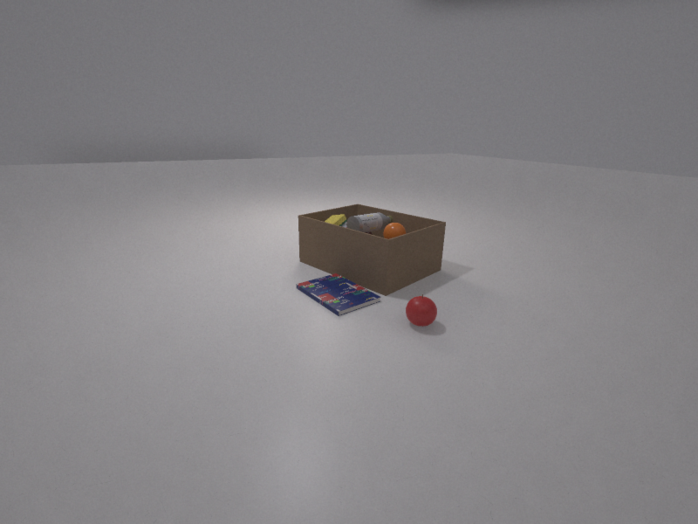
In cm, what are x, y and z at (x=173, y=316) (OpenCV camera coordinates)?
(-44.9, 13.9, 94.8)

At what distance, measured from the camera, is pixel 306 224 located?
126.1 centimetres

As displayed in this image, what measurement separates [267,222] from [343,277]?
83.8 centimetres

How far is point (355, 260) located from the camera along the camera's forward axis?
113.5 cm

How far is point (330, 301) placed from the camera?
1.01 meters

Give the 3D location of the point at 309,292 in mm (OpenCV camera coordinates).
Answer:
(-114, 86, 1066)

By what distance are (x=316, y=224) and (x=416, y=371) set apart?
2.088 ft

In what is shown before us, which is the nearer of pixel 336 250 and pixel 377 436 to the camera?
pixel 377 436

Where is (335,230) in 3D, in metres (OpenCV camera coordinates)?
(-0.042, -0.100, 1.166)

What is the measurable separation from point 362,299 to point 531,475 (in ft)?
1.91

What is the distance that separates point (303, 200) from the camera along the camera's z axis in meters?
2.42

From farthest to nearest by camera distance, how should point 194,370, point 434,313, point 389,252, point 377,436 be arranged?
point 389,252, point 434,313, point 194,370, point 377,436

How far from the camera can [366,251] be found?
43.04 inches

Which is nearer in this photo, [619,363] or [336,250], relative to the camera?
[619,363]

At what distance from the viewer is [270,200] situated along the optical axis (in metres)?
2.40

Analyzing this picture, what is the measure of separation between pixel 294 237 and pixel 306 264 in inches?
13.72

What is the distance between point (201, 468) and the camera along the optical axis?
0.53 meters

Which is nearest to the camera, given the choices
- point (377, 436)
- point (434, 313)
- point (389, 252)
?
point (377, 436)

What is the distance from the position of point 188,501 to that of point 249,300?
1.946 feet

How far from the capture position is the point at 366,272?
111.5cm

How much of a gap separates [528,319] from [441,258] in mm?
372

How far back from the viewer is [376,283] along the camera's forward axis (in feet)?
3.59

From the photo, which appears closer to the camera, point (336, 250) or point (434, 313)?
point (434, 313)
